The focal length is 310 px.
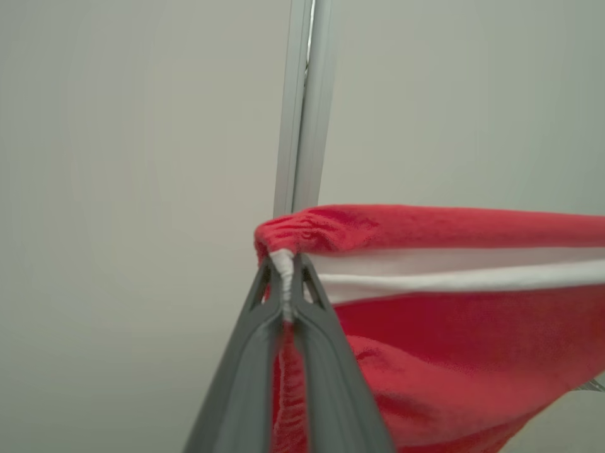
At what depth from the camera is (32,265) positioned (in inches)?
14.38

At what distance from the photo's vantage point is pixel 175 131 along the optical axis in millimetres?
394

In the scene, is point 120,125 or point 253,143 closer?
point 120,125

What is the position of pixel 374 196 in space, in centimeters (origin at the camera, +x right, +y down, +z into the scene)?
(12.6, -5.2, 54.5)

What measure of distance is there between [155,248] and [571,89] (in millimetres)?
867

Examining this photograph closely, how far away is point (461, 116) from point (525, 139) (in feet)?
0.656

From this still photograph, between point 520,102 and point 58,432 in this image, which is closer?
point 58,432

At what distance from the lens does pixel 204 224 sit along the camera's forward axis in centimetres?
44.2

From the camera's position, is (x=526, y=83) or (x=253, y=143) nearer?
(x=253, y=143)

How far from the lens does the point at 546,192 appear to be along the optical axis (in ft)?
2.410

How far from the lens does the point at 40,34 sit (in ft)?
1.025

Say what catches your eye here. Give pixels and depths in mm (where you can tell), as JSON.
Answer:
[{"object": "metal post", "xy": [295, 107], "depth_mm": 452}, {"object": "garment", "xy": [488, 328]}]

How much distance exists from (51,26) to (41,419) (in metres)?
0.529

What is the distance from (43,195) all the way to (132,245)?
116mm

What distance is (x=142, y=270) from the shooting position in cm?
42.3

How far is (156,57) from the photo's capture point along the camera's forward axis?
36.3 cm

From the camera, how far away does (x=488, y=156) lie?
62.9cm

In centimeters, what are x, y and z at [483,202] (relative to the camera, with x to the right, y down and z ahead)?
(38.1, -5.1, 65.8)
